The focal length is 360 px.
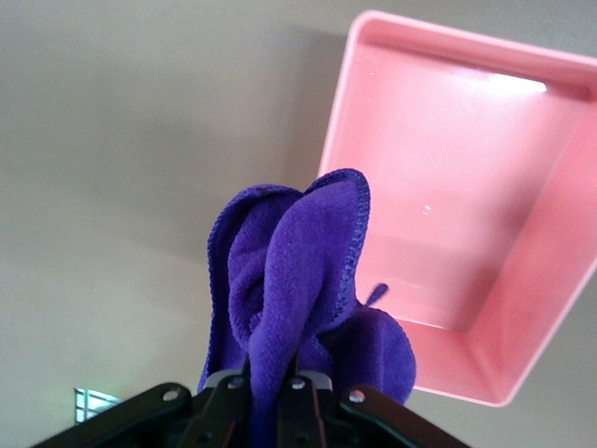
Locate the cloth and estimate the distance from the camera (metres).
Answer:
[298,281], 0.138 metres

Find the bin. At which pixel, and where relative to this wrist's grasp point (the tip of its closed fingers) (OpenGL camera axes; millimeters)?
(522, 318), offset (237, -35, -201)

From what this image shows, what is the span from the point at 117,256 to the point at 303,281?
15.96 inches

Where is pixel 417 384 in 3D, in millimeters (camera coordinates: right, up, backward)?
(120, -163, -368)

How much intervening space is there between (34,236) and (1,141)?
0.124m

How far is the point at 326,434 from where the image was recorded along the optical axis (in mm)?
103

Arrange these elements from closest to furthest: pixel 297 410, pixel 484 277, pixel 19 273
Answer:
pixel 297 410
pixel 484 277
pixel 19 273

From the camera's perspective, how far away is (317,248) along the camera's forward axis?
0.509 feet

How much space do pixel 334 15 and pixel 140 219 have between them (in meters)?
0.314

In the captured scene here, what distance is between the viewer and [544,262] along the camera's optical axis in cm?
35.0

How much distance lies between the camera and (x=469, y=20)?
0.320 m

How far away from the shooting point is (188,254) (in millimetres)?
453

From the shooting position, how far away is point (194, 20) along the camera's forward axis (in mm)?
343

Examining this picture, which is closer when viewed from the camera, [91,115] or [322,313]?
[322,313]

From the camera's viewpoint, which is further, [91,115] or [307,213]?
[91,115]

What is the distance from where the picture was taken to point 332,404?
113mm

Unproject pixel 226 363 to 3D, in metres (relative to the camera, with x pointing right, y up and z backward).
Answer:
(-0.034, -0.064, -0.166)

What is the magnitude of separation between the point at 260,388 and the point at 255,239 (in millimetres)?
69

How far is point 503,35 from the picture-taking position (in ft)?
1.057
